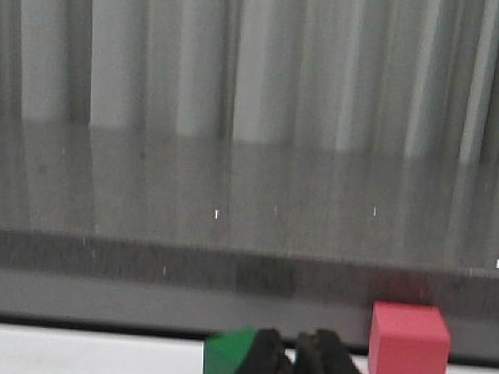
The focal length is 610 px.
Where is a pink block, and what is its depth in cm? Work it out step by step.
Location: (411, 338)
Opposite edges: (370, 348), (448, 356)
Apparent size = sqrt((448 - 370)^2 + (356 - 348)^2) = 78 px
Real size: about 6.6 cm
Distance = focal length * real size / apparent size = 610 * 6.6 / 78 = 51.6 cm
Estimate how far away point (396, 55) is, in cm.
115.1
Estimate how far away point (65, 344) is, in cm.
57.3
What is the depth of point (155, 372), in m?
0.538
